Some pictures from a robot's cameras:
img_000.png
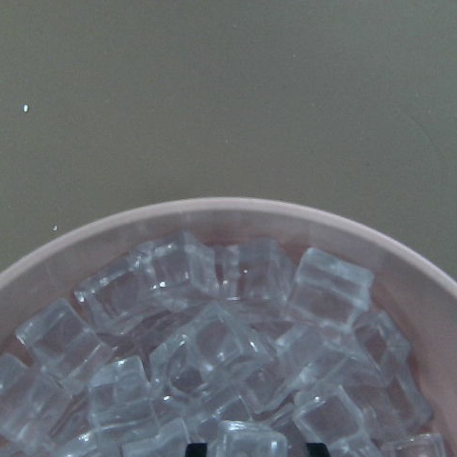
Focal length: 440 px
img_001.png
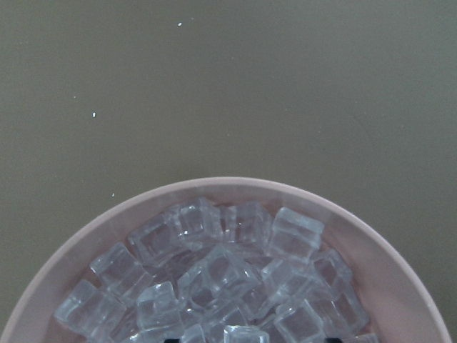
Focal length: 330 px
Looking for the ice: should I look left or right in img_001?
Left.
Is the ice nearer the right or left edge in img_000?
Left.
